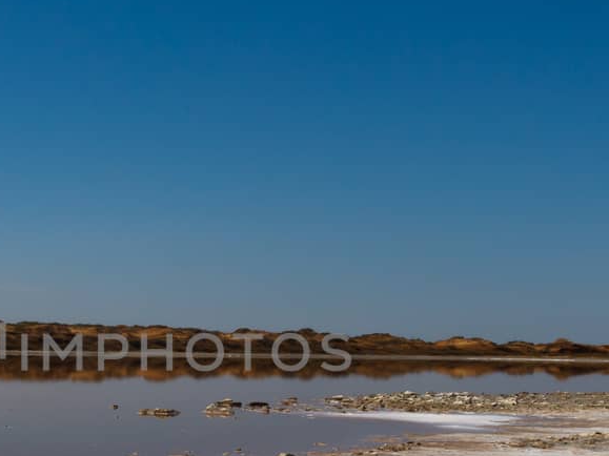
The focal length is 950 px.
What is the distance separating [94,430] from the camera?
25739mm

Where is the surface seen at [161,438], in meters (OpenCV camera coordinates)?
(-3.71, 5.54, 24.37)

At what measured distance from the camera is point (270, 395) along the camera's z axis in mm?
43256

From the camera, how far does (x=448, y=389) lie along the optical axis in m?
53.2

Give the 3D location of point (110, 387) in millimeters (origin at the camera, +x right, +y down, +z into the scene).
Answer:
(-9470, 7856, 45696)

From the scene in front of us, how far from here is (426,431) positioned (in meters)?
28.3

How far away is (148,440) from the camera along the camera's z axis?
23754 millimetres

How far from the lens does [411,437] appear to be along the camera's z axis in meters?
26.2

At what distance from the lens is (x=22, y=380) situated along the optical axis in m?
48.0

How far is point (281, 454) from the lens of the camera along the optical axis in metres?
20.8

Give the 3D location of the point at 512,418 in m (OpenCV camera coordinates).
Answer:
(6.92, 6.64, 34.05)

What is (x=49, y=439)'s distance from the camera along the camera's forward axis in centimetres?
2296
